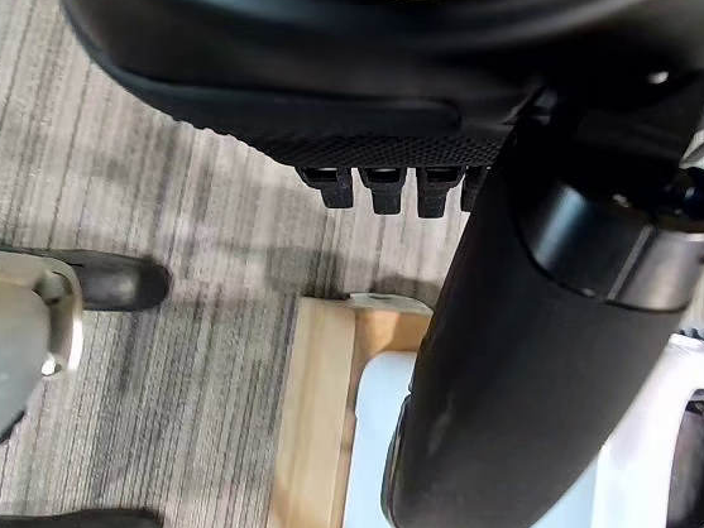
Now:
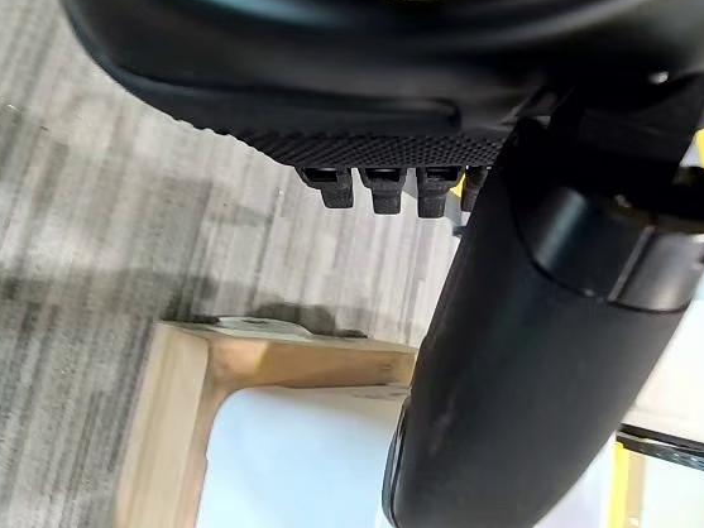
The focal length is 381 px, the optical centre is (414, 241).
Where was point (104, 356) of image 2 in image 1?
[260, 329]
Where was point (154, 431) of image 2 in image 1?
[307, 396]
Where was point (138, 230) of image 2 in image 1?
[278, 215]
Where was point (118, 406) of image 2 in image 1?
[273, 374]
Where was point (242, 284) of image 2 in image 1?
[366, 262]
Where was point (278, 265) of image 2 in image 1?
[396, 244]
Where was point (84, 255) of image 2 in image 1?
[238, 239]
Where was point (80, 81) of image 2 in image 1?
hidden
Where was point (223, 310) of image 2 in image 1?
[351, 287]
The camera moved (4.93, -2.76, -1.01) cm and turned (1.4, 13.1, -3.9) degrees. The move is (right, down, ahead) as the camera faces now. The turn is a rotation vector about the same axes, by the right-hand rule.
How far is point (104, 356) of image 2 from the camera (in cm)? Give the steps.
Match in image 1: (260, 329)
Lens distortion: small
Without the rotation = (260, 329) rotated by (-1.4, -13.1, 3.9) degrees = (138, 336)
Parallax in x = 138 − 104 = 34 px
Pixels from centre = 138 − 414 = -276 px
Depth = (focal length × move right − pixels from centre × move ahead) / parallax = (381 × 4.93 − (-276) × (-1.01)) / 34 = (1878.33 − 278.76) / 34 = 1599.57 / 34 = 47.0 cm
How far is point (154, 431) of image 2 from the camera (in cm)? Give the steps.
Match in image 1: (307, 396)
Lens distortion: small
Without the rotation = (307, 396) rotated by (-1.4, -13.1, 3.9) degrees = (190, 412)
Parallax in x = 190 − 154 = 36 px
Pixels from centre = 190 − 414 = -224 px
Depth = (focal length × move right − pixels from centre × move ahead) / parallax = (381 × 4.93 − (-224) × (-1.01)) / 36 = (1878.33 − 226.24) / 36 = 1652.09 / 36 = 45.9 cm
